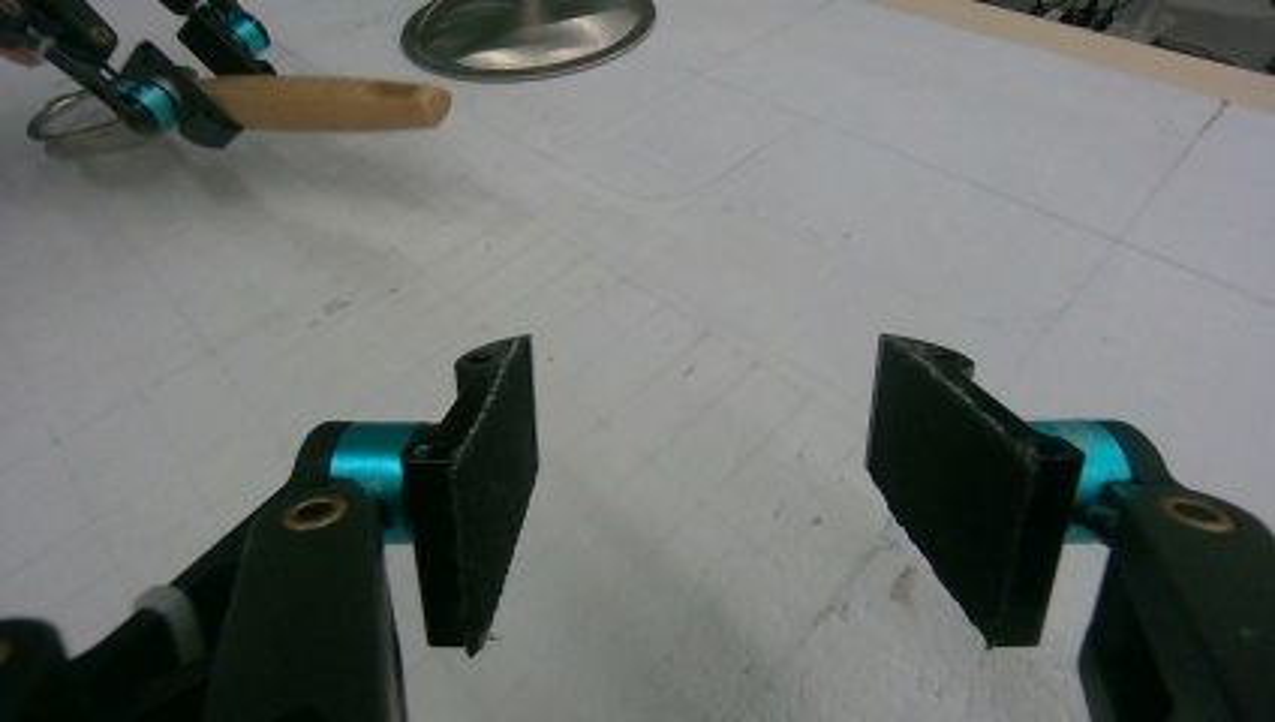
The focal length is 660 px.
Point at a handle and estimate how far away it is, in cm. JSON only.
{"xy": [323, 103], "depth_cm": 23.5}
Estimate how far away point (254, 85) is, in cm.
24.4
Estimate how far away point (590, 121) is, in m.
0.306
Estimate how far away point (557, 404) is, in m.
0.197
